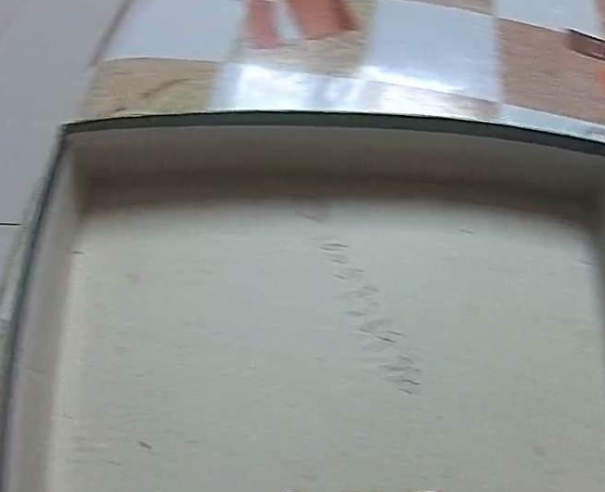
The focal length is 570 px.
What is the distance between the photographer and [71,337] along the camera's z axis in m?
0.189

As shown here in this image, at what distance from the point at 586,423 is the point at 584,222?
83 mm

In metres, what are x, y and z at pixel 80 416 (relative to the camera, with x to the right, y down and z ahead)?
(-0.077, 0.054, 0.178)

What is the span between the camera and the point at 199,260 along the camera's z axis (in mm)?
203

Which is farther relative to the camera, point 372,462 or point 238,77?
point 238,77

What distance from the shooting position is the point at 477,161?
0.208 metres

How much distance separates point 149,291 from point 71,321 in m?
0.030

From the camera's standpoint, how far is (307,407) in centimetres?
17.8

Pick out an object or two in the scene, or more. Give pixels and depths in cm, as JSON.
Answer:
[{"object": "tray", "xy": [337, 138], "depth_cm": 20.3}]

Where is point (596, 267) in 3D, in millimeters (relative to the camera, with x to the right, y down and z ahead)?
(113, 5, 202)

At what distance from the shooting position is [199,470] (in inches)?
6.65

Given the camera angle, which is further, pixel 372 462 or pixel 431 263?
pixel 431 263

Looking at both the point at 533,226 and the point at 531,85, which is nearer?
the point at 533,226

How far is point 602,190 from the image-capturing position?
20.5 cm

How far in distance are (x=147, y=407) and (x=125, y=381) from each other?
0.040 feet

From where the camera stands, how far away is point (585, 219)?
212 millimetres

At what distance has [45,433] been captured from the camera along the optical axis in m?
0.164

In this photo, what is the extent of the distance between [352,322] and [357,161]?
6.2 centimetres
